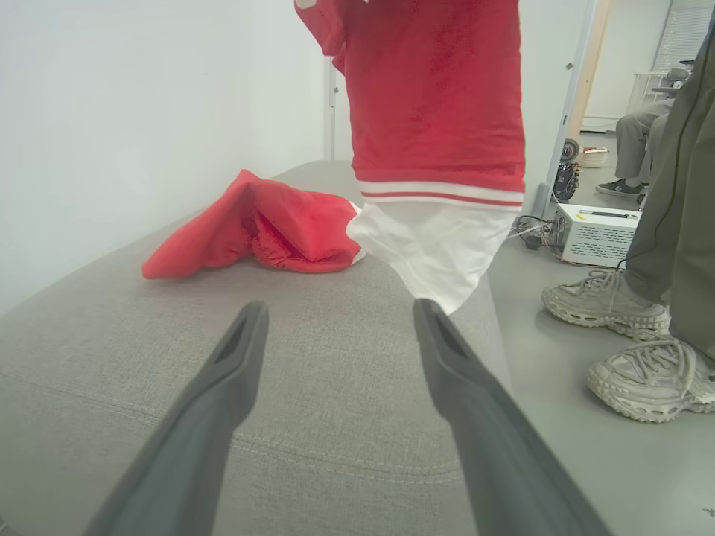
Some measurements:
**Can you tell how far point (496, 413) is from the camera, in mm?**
70

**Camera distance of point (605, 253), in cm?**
119.9

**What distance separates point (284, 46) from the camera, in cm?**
109.1

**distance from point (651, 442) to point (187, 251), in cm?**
81.5

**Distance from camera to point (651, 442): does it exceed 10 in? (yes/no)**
yes

